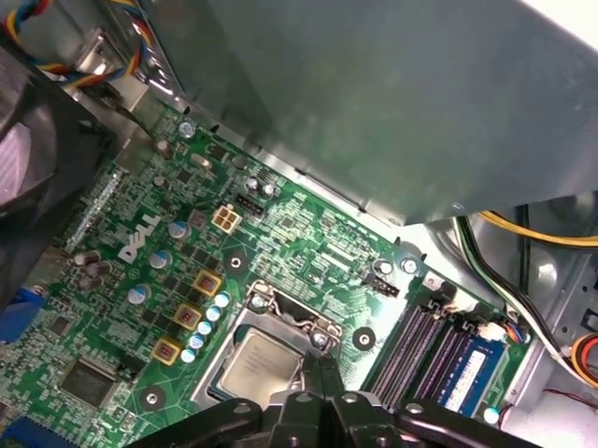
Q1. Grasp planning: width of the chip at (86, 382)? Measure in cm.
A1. 2.2

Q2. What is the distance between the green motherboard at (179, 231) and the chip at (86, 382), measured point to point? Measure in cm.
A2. 8.3

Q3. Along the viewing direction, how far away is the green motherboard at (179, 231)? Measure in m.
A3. 0.174

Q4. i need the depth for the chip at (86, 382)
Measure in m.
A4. 0.171

